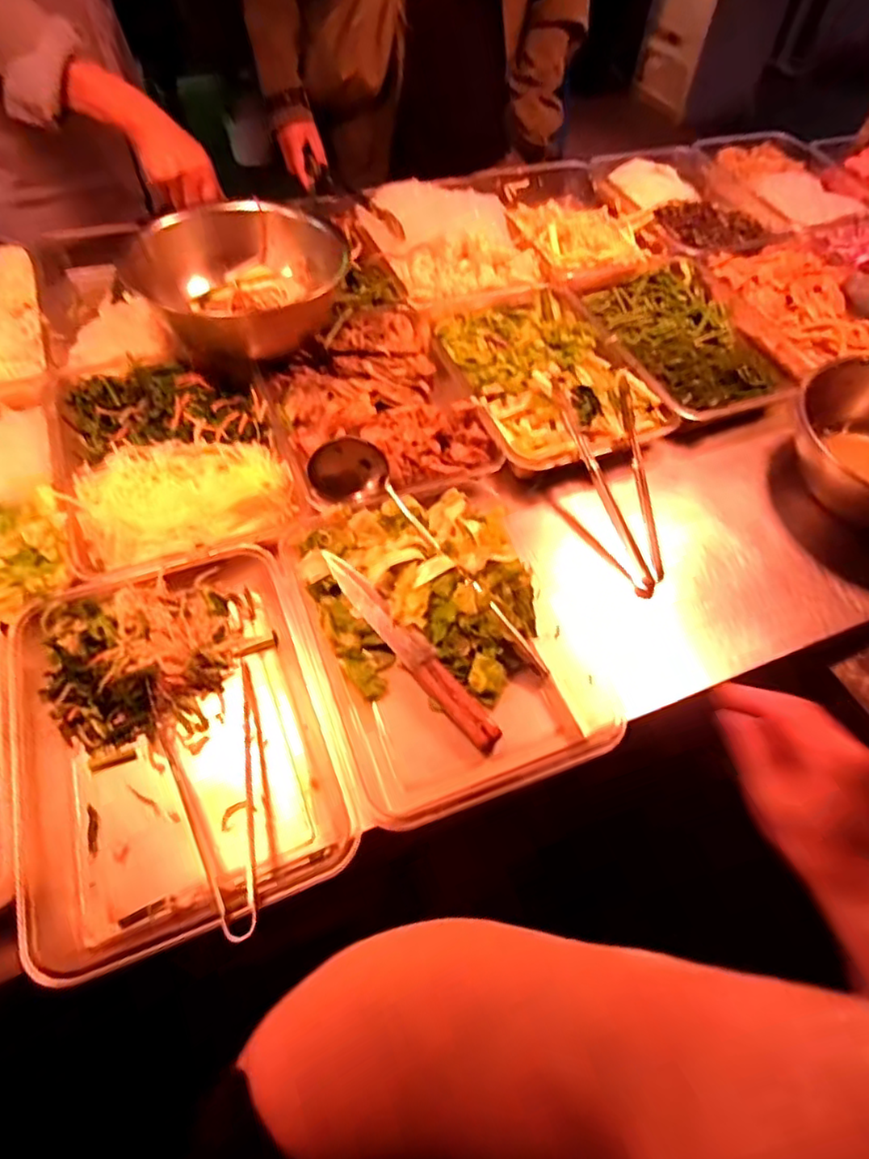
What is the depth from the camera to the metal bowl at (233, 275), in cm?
87.9
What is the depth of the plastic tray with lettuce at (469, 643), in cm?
67.2
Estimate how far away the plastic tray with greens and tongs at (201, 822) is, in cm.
60.6
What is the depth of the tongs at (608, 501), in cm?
80.0
